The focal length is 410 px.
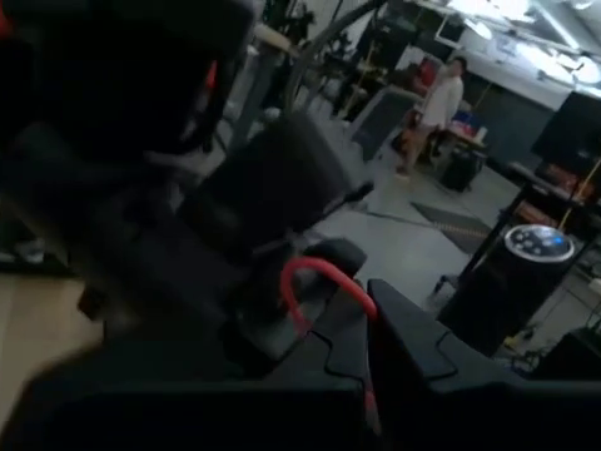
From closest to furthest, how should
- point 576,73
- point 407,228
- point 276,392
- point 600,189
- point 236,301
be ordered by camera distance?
point 276,392 → point 236,301 → point 600,189 → point 407,228 → point 576,73

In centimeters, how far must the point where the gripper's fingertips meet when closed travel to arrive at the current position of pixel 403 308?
2.5

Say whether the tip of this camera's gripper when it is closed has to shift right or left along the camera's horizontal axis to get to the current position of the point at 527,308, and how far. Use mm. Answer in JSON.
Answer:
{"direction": "right", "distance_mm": 424}

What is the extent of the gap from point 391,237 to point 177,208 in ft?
10.467

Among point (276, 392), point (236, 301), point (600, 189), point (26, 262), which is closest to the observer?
point (276, 392)

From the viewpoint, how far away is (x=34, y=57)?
13.4 cm

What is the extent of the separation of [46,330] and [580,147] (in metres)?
2.469

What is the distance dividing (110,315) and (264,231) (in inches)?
2.54

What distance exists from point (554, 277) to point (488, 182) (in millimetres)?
4565

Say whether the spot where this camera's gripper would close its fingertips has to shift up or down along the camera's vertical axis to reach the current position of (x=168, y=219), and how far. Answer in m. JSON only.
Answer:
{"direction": "up", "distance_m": 0.021}

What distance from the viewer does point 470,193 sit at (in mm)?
4986

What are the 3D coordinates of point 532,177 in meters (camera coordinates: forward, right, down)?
(2.290, 1.360, -0.282)

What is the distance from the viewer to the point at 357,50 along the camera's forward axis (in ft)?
13.150

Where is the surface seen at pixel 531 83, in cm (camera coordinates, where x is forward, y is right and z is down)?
(451.4, 266.7, -164.2)

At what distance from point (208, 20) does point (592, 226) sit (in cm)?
243.8

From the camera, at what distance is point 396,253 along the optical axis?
118.88 inches

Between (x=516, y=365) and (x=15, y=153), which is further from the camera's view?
(x=516, y=365)

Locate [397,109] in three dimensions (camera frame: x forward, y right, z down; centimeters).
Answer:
(183.6, 44.5, -52.9)

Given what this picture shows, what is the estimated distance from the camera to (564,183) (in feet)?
7.127

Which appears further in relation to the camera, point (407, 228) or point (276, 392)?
point (407, 228)

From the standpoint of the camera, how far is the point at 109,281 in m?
0.141

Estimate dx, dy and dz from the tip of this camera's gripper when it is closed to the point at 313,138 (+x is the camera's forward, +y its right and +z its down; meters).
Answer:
(0.020, -0.013, -0.047)

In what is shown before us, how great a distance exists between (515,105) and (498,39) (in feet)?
2.739

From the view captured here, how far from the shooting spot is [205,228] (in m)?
0.143

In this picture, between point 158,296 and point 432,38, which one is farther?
point 432,38

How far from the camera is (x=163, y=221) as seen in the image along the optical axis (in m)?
0.142

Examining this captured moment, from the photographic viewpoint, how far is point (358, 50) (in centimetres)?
401.2
